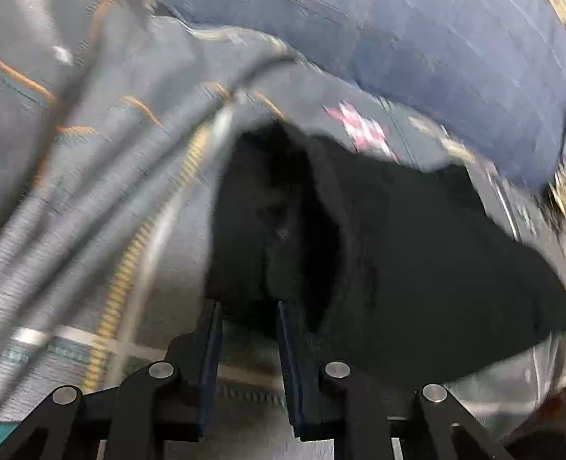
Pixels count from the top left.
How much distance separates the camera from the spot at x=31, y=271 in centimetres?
10

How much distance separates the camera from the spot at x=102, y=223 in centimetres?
13

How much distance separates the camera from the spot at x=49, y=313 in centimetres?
10

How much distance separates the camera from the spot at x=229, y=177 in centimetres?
19

